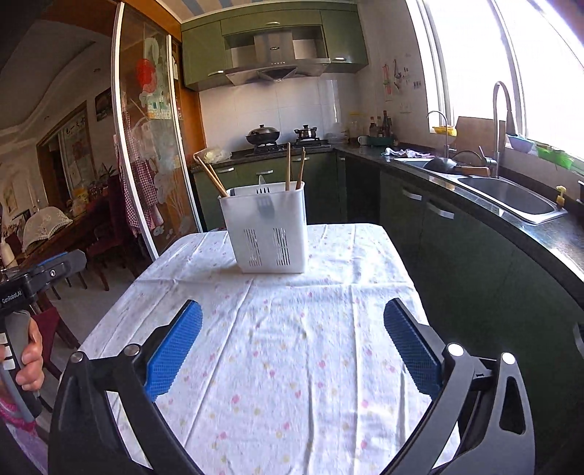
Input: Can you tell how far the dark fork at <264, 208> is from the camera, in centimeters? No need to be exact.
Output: Looks like 36 centimeters.
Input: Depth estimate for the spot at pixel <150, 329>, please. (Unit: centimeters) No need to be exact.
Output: Roughly 30 centimeters.
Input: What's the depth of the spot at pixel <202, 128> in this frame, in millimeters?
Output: The camera is 2086 millimeters from the spot at pixel <202, 128>.
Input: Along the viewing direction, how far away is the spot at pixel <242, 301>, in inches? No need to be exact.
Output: Maybe 14 inches.
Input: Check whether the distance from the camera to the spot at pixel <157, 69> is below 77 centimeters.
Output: no
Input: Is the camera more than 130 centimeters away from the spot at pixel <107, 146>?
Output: yes
